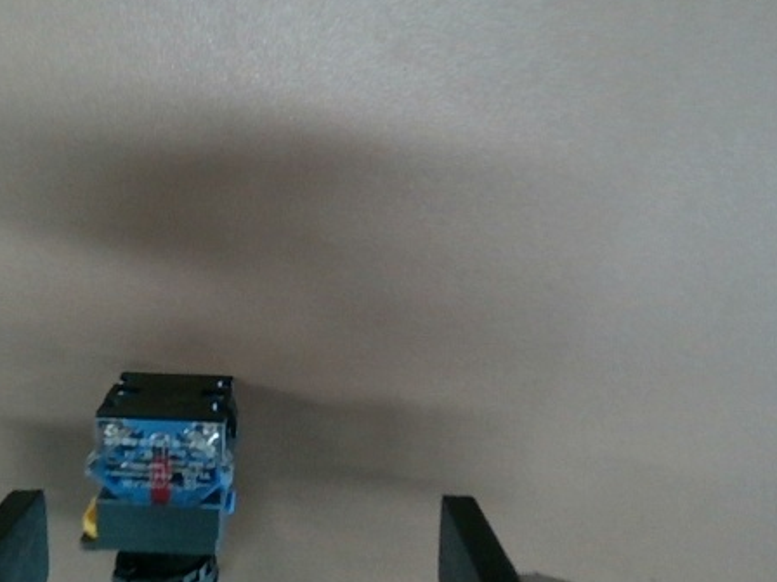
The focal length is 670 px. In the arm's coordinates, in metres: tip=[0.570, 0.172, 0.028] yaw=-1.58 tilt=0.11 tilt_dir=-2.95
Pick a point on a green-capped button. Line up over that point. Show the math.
Green-capped button: at (163, 543)
Going straight down, the gripper lands at: (253, 447)
Offset right in the image ≈ -0.022 m
Offset up in the image ≈ -0.012 m
Image right, in the arm's axes = (cos(yaw), sin(yaw)) = (cos(-1.58), sin(-1.58)) = (-0.009, -1.000)
Image up, in the arm's axes = (-sin(yaw), cos(yaw)) = (1.000, -0.009)
Move = offset right × image right + offset up × image up = -0.022 × (-0.009, -1.000) + (-0.012) × (1.000, -0.009) = (-0.012, 0.022) m
New position = tip + move = (0.570, 0.172) + (-0.012, 0.022) = (0.558, 0.194) m
Distance to move = √((-0.012)² + 0.022²) = 0.025 m
Lined up to begin with (within 0.02 m)? 0.025 ≥ 0.02, so no
